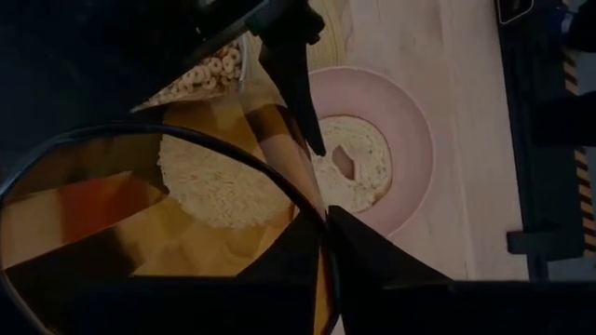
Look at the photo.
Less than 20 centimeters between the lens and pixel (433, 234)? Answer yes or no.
no
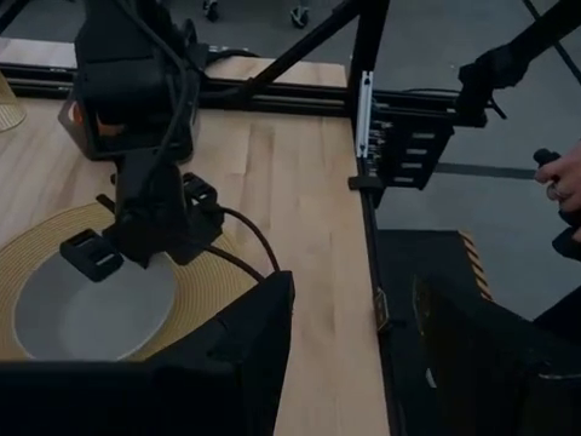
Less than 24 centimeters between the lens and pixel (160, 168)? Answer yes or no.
no
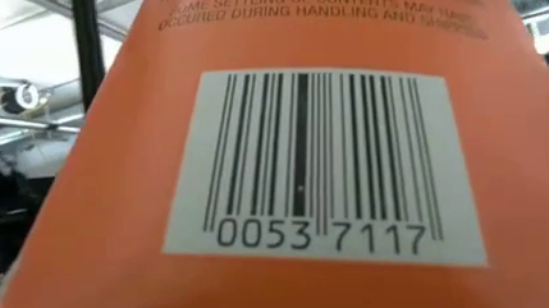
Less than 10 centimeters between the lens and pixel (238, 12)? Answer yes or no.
yes
